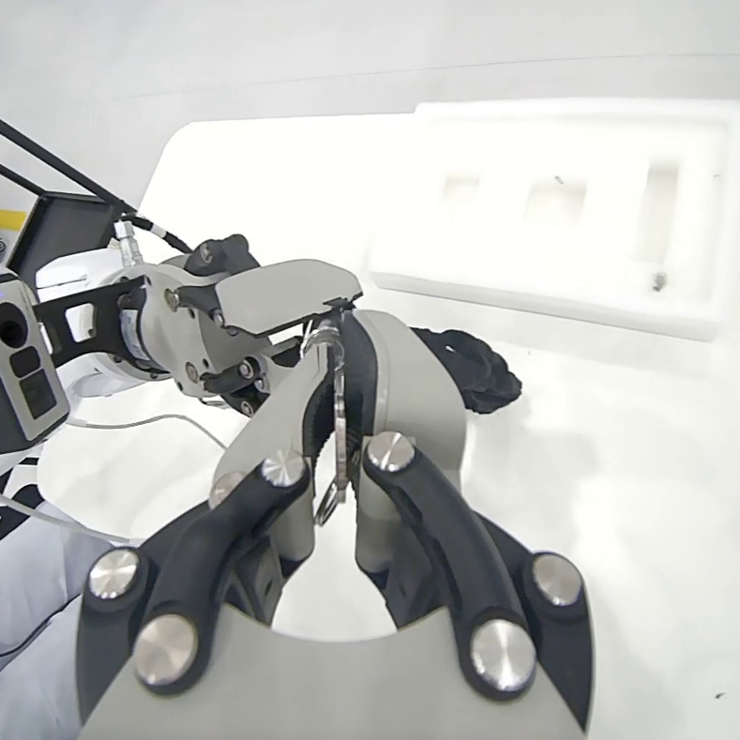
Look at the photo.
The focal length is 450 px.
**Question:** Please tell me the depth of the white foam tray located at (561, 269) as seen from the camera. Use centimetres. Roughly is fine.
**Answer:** About 39 cm from the camera.

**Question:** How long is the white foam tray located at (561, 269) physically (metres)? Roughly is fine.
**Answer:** around 0.30 m

